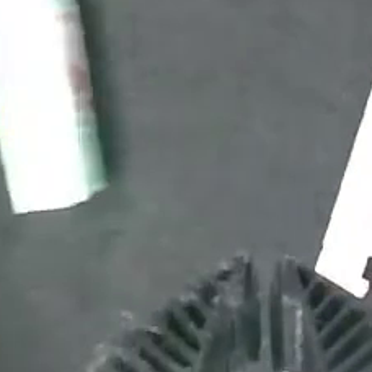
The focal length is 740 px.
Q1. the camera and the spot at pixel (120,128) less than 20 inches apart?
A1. Yes.

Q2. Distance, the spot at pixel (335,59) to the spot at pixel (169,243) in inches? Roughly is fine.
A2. 3 inches.

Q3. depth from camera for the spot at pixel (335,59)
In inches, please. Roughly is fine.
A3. 8 inches.

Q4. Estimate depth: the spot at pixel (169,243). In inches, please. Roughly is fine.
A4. 9 inches.

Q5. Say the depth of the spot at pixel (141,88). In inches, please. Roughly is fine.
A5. 8 inches.

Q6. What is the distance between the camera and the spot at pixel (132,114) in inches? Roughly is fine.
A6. 8 inches.

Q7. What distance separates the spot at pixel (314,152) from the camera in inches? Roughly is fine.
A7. 8 inches.

